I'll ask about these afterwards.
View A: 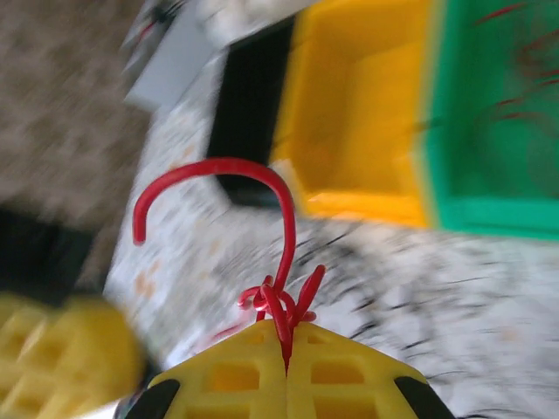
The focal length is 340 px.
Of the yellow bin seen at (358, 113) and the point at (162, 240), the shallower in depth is the yellow bin seen at (358, 113).
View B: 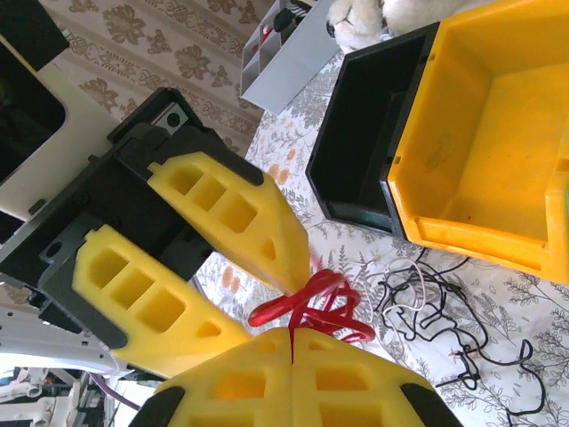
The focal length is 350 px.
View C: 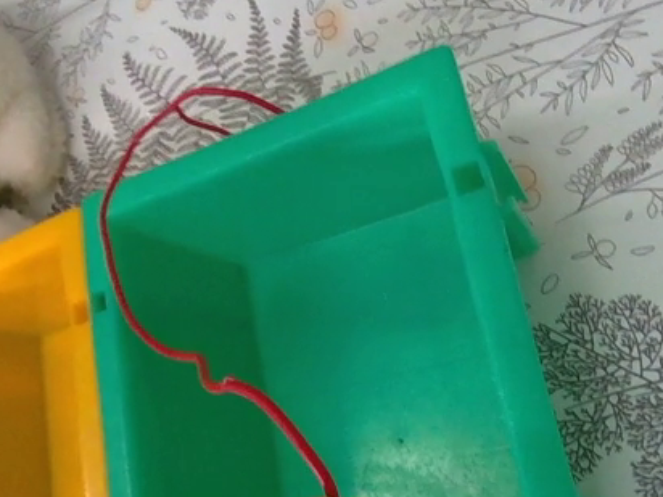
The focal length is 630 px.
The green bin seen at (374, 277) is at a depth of 22.8 cm.
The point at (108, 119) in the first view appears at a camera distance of 70.2 cm.
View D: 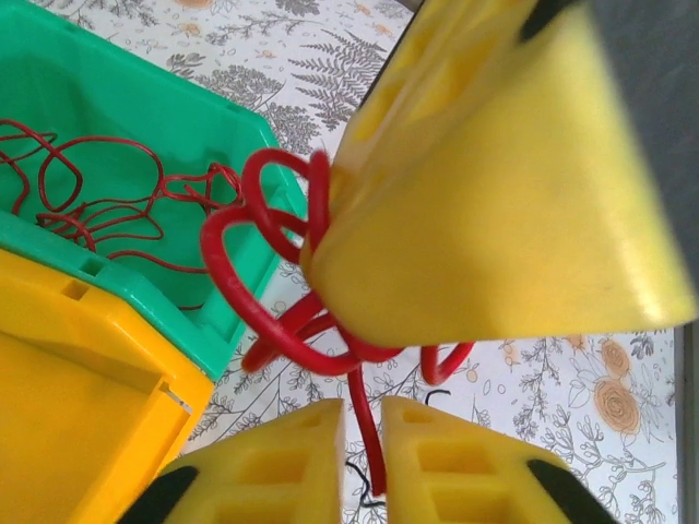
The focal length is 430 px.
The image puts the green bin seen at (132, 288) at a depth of 15.5 cm.
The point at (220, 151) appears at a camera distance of 23.8 cm.
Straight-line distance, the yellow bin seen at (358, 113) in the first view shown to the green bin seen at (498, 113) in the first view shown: 12.2 cm.
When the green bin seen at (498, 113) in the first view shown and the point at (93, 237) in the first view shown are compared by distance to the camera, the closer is the point at (93, 237) in the first view shown.
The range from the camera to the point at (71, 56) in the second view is 61.1 cm.
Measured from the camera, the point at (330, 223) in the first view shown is 33.5 cm away.
